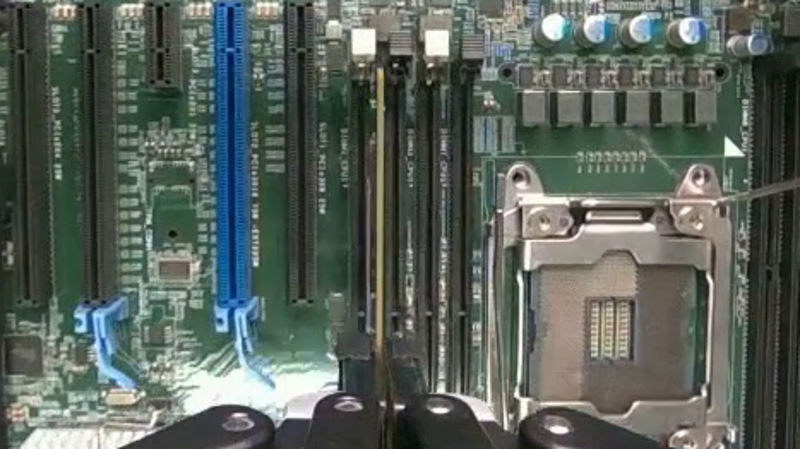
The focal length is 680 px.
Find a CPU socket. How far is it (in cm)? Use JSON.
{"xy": [622, 281], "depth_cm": 20.7}
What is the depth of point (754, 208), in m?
0.21
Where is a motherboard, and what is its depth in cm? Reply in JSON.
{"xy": [298, 112], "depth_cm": 20.3}
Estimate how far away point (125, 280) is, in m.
0.21
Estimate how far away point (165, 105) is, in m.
0.21
